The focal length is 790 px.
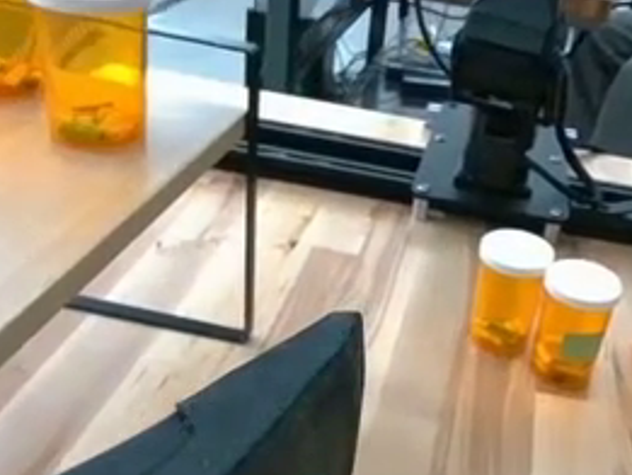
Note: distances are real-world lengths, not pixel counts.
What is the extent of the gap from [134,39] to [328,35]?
1862 millimetres

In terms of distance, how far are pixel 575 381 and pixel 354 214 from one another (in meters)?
0.236

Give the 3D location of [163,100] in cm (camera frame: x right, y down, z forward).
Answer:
(-7.3, -6.8, 41.1)

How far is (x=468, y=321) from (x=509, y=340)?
40mm

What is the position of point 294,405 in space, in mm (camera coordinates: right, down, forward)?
(-2, 16, 79)

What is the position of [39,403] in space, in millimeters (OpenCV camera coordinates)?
(-137, 84, 442)

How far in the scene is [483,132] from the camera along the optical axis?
61.1 centimetres

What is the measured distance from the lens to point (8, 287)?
0.276 metres

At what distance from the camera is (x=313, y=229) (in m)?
0.603

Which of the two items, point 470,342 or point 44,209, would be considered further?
point 470,342

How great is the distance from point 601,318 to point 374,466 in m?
0.151

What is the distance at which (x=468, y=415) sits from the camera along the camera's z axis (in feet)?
1.431

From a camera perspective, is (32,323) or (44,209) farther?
(44,209)

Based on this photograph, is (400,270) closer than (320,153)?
Yes

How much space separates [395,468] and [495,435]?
0.200 feet

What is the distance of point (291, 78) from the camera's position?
188.3 centimetres

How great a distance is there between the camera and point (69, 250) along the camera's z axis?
0.295 meters

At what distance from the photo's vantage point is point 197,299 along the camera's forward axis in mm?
522

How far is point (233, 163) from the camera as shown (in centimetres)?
67.7

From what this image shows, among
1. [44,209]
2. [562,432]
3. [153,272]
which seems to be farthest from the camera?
[153,272]

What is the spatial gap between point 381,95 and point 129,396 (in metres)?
2.287

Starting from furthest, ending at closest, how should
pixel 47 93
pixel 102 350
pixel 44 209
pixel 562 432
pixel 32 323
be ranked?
1. pixel 102 350
2. pixel 562 432
3. pixel 47 93
4. pixel 44 209
5. pixel 32 323

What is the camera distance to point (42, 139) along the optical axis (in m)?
0.365
